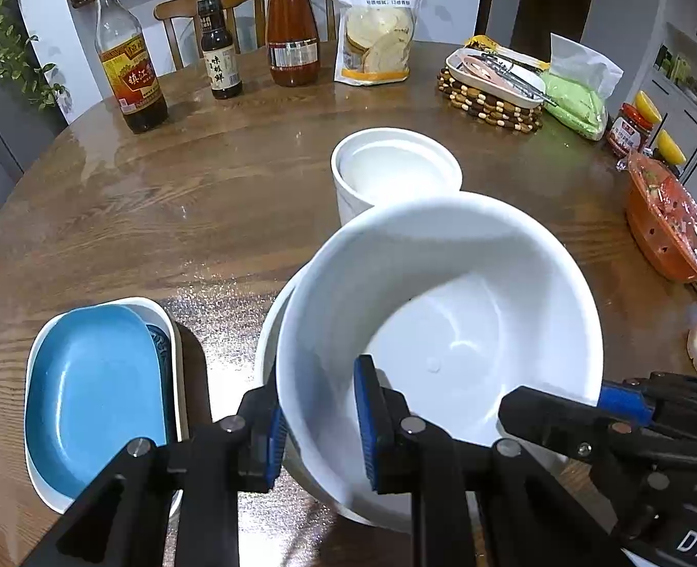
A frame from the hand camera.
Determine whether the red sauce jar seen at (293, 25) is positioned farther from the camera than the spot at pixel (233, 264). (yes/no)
Yes.
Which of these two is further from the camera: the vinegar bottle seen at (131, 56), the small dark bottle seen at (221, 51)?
The small dark bottle.
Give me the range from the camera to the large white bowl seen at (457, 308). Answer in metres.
Approx. 0.135 metres.
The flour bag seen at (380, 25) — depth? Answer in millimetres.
Approx. 298 millimetres.
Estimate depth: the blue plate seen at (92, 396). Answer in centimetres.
Approx. 15.0 centimetres.
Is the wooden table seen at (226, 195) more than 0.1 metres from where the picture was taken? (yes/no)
Yes.
